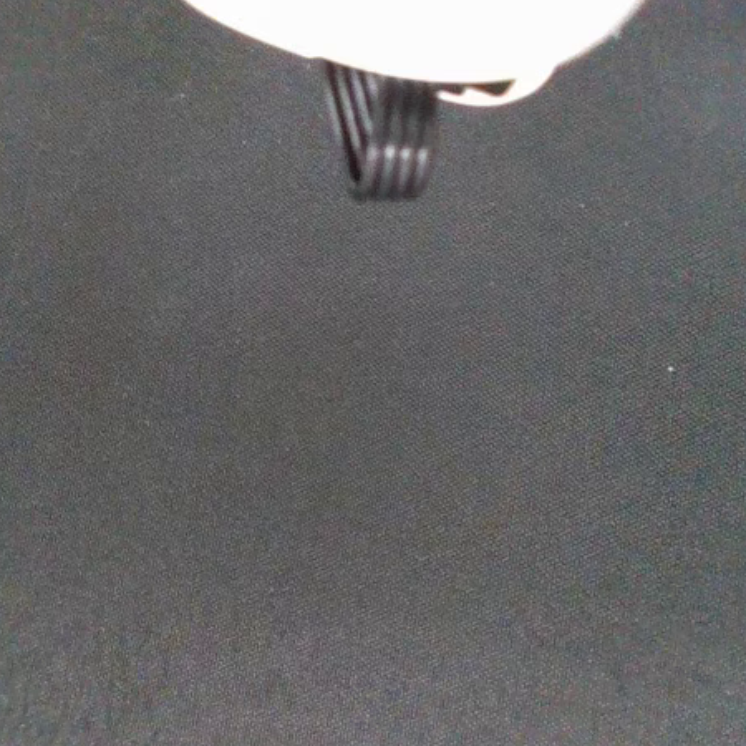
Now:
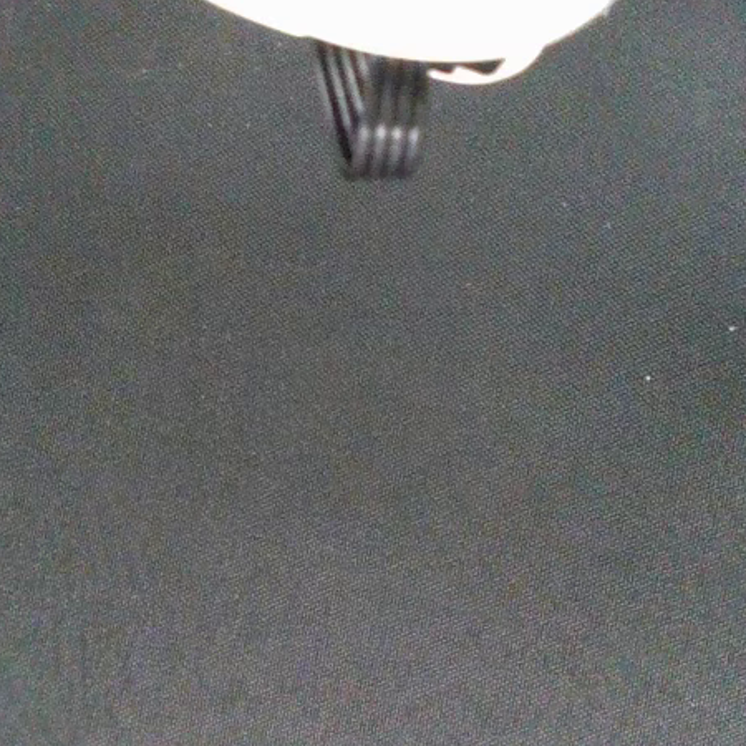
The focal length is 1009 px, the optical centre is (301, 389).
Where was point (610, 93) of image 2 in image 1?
[623, 101]
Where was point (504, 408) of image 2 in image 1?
[530, 401]
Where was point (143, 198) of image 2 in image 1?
[181, 211]
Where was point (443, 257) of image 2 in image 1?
[466, 259]
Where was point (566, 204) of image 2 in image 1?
[583, 206]
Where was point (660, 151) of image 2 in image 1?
[673, 154]
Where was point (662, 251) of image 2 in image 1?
[679, 247]
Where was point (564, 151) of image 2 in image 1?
[580, 156]
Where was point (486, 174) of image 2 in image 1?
[506, 180]
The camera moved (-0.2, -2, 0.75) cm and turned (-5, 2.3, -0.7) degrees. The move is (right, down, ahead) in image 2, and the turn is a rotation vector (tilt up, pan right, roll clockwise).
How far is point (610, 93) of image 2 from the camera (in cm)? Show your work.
Same point in image 1: (623, 101)
Lens distortion: small
Without the rotation = (623, 101) rotated by (5, -2.3, 0.7) degrees = (592, 11)
Disparity in y = 11 - 93 = -82 px
Pixels from centre = 11 - 389 = -378 px
Depth = (focal length × move down - pixels from centre × move ahead) / disparity = (1009 × (-2) - (-378) × 0.75) / (-82) = (-2018 - (-283.5)) / (-82) = -1734.5 / (-82) = 21.2 cm
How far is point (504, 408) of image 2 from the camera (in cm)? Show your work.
Same point in image 1: (530, 401)
Lens distortion: small
Without the rotation = (530, 401) rotated by (5, -2.3, 0.7) degrees = (489, 316)
Disparity in y = 316 - 408 = -92 px
Pixels from centre = 316 - 389 = -73 px
Depth = (focal length × move down - pixels from centre × move ahead) / disparity = (1009 × (-2) - (-73) × 0.75) / (-92) = (-2018 - (-54.75)) / (-92) = -1963.25 / (-92) = 21.3 cm
